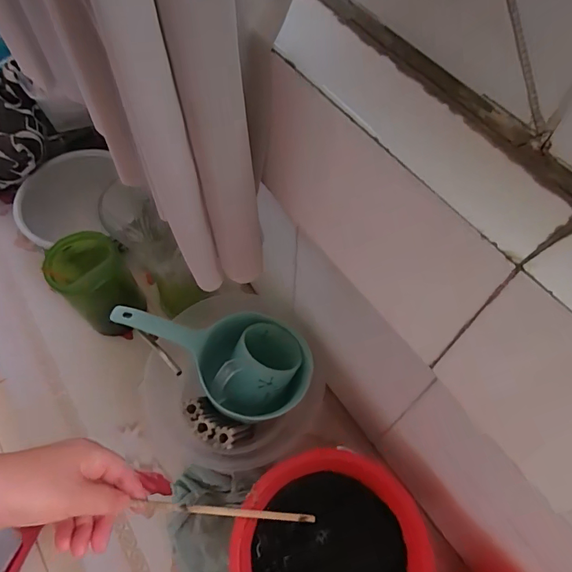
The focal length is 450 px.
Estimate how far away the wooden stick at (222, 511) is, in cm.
39.9
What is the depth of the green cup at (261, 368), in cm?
56.8
